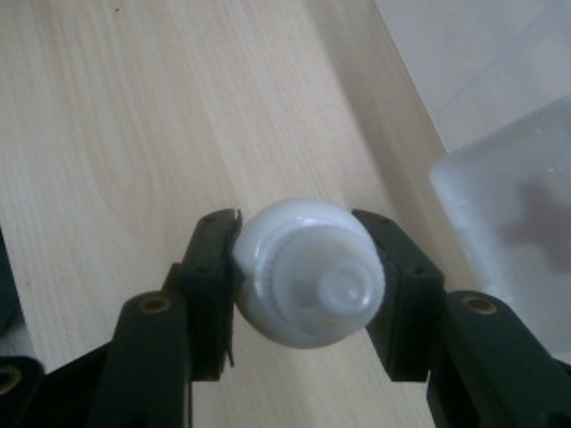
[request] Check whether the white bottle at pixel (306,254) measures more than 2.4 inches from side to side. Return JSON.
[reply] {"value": false}
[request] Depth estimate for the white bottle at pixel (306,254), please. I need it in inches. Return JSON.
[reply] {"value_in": 2.9}
